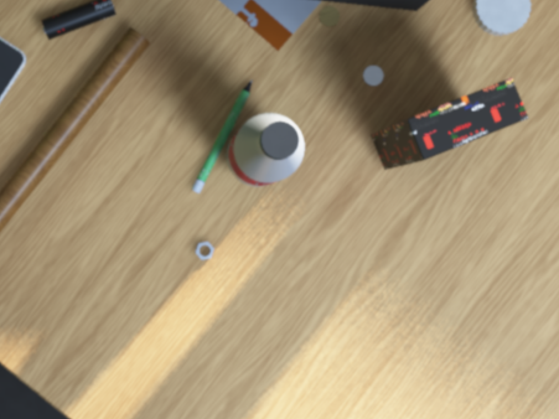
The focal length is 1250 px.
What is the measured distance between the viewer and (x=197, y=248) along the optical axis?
1.201 m

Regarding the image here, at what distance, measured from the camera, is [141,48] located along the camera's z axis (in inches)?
46.71

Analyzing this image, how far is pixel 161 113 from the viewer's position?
47.54 inches

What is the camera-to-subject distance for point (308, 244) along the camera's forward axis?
1.220 meters
